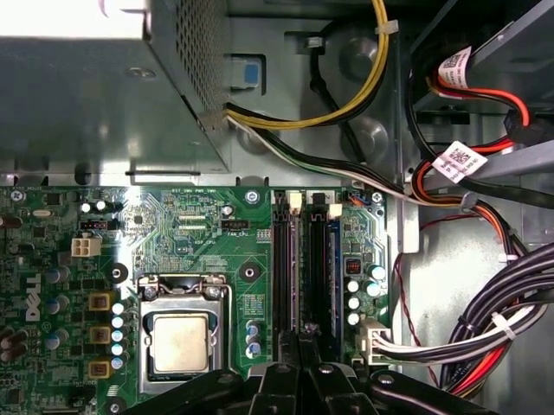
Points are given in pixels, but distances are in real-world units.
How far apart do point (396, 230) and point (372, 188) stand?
3.3 cm

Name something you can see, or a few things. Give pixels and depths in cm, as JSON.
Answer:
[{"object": "green motherboard", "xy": [199, 225], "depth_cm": 19.8}, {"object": "processor socket", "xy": [180, 341], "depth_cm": 18.9}]

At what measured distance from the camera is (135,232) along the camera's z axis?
19.6cm

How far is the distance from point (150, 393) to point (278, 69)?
20.5 cm

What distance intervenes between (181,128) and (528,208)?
0.530 feet

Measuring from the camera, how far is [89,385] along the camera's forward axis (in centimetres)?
19.1

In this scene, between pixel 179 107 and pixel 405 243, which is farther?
pixel 405 243

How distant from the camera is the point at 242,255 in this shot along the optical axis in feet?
0.651

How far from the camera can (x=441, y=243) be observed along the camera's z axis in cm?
22.0

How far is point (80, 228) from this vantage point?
0.193m

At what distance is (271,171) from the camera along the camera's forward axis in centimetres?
21.0

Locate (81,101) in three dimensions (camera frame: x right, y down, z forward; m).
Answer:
(-0.050, -0.029, 0.087)

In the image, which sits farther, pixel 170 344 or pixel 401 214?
pixel 401 214

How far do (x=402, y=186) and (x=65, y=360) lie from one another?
0.721ft

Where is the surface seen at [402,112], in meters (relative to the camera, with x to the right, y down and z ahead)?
(0.079, -0.062, 0.212)

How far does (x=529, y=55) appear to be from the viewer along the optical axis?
0.140 meters

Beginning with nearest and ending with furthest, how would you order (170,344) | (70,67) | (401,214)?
(70,67)
(170,344)
(401,214)

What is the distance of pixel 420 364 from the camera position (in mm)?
159
